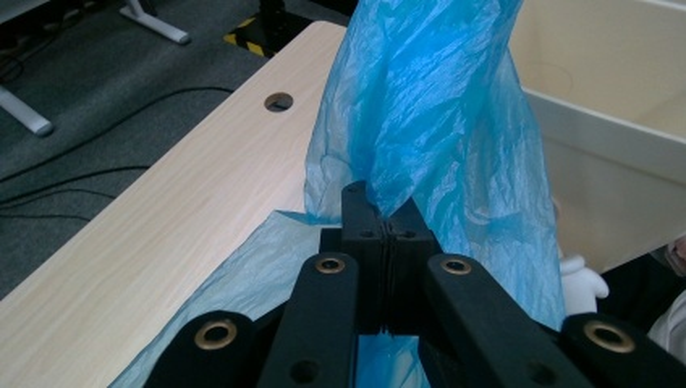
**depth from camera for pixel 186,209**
0.48 m

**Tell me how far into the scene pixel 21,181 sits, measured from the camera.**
1.31 m

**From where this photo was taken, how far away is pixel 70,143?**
1.41 m

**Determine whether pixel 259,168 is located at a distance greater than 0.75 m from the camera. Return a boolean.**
False

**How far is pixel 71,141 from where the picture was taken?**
1.42 m

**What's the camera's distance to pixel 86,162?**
1.36 m

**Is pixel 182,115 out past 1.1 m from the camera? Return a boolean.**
True

